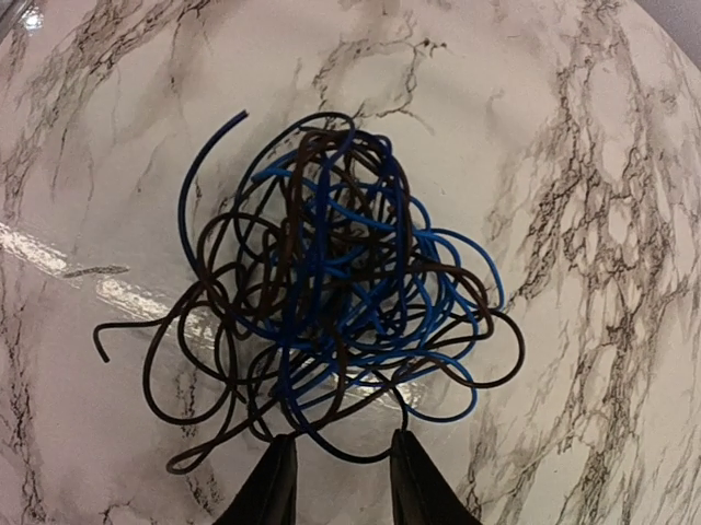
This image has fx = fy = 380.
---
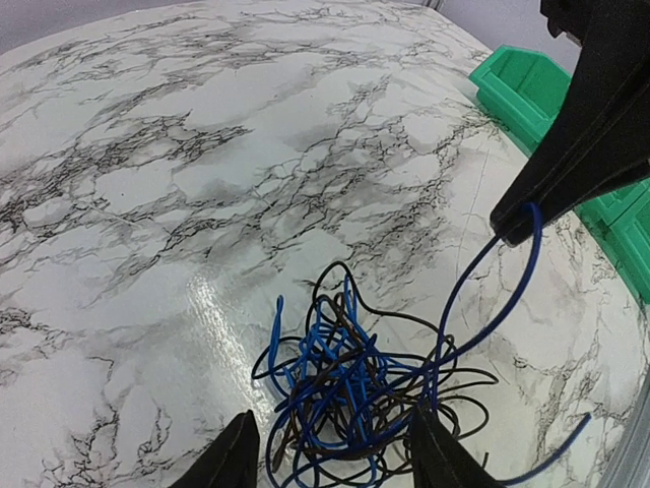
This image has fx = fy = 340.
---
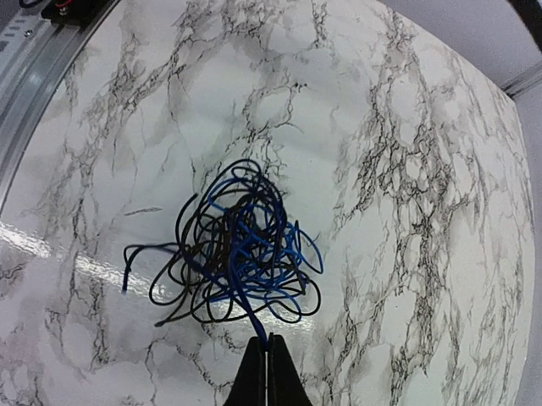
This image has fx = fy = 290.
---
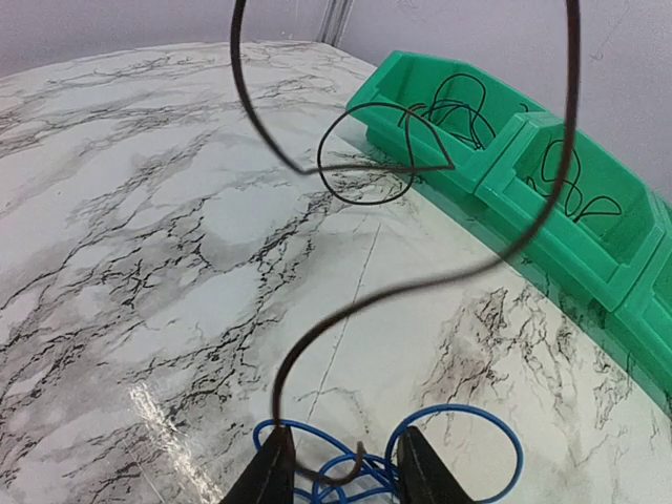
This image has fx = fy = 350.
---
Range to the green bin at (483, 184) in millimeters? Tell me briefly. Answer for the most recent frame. It's roughly 212 mm from the lens.
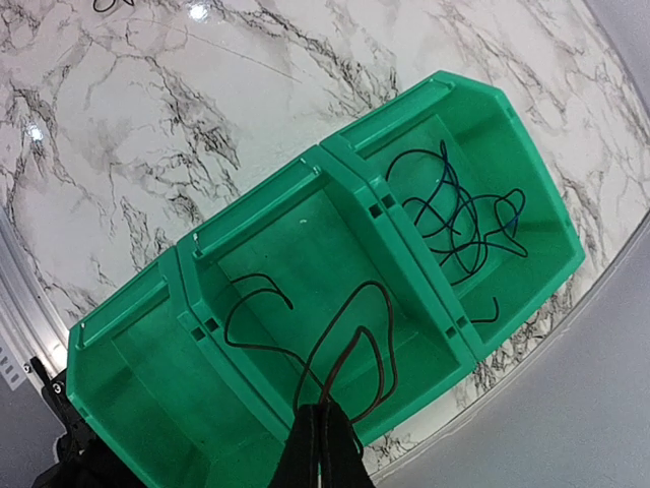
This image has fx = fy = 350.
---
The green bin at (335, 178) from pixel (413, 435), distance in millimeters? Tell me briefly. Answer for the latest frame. Looks like 249 mm.
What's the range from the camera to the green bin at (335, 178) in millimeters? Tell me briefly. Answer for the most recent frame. It's about 203 mm away.
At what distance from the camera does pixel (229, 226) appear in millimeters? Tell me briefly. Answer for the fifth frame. Around 225 mm.
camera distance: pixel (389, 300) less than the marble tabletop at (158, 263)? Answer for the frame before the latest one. nope
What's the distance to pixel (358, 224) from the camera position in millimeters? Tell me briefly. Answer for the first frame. Looks like 135 mm.
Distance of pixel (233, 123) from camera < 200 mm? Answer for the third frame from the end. nope
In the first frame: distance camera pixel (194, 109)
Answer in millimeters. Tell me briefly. The camera is 139 mm from pixel (194, 109).
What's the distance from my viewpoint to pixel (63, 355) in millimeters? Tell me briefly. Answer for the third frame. About 162 mm from the camera.
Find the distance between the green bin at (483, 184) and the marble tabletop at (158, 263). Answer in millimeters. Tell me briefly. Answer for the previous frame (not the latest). It comes to 193 mm.
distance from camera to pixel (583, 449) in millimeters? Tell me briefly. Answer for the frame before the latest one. It's about 131 mm away.
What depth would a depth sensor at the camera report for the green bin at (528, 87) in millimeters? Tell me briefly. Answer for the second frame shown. 436 mm, roughly.
